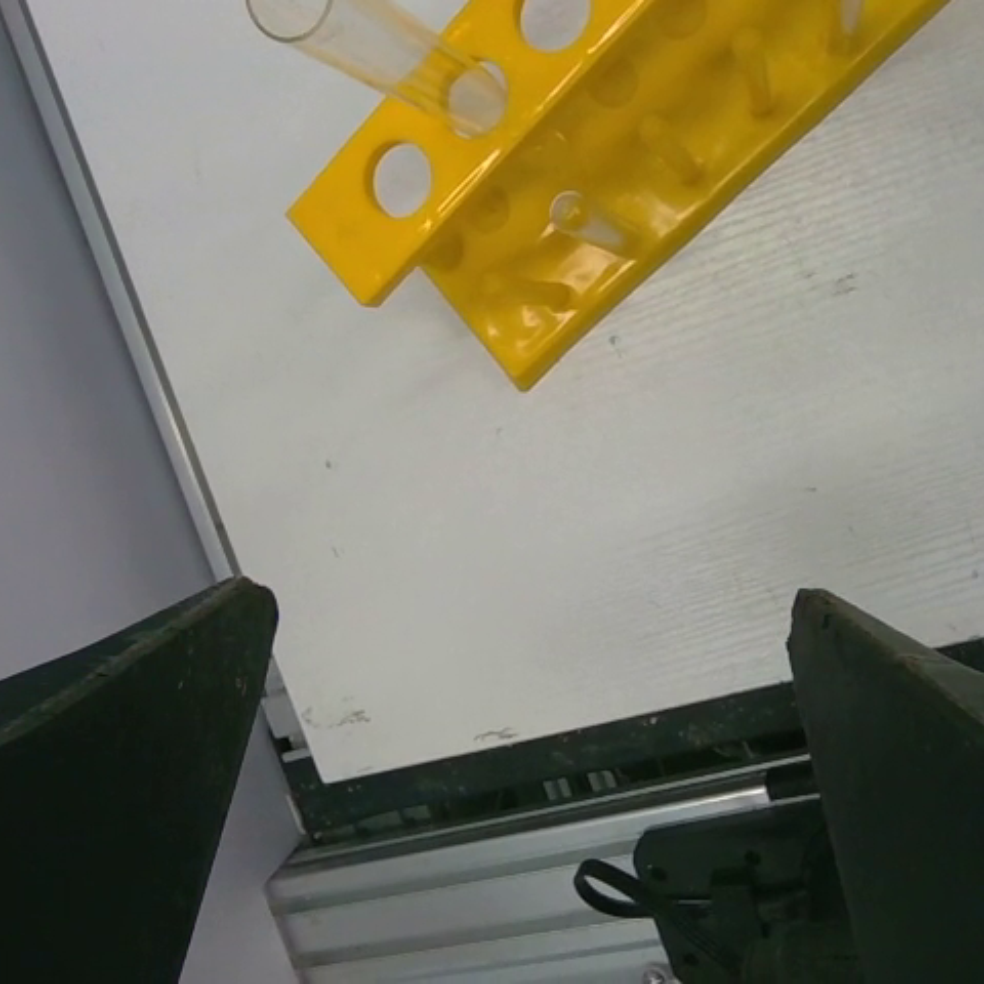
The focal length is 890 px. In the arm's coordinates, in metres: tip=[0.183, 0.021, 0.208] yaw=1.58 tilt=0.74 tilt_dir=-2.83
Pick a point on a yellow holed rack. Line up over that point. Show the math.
Yellow holed rack: at (654, 113)
Spot straight below the gripper: (692, 454)
Gap right in the picture ≈ -0.015 m
Gap up in the picture ≈ 0.122 m
Picture right, in the arm's axes = (cos(yaw), sin(yaw)) = (cos(1.58), sin(1.58)) = (-0.009, 1.000)
Picture up, in the arm's axes = (-sin(yaw), cos(yaw)) = (-1.000, -0.009)
Move = gap right * picture right + gap up * picture up = -0.015 * (-0.009, 1.000) + 0.122 * (-1.000, -0.009) = (-0.122, -0.016) m
New position = tip + move = (0.183, 0.021) + (-0.122, -0.016) = (0.061, 0.005) m
Distance to move = sqrt((-0.122)^2 + (-0.016)^2) = 0.123 m
Lined up before moving (within 0.02 m)? 0.123 >= 0.02, so no
